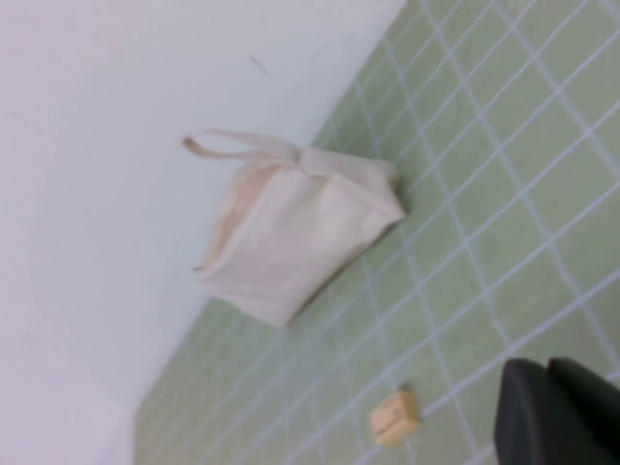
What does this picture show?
It shows a tilted, blurry view of a pale cloth bag and a small tan block on a green gridded surface beside a light wall.
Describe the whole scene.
A light fabric bag rests on a green surface marked with a grid of pale lines, up against a plain whitish wall. A small tan block sits nearer the camera, and a dark gripper part shows at the lower right. The view is tilted and a little blurry.
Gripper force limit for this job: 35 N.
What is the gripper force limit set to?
35 N
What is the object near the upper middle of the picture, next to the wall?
It is a pale cloth bag with a strap.
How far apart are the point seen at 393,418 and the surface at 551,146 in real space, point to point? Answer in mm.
192
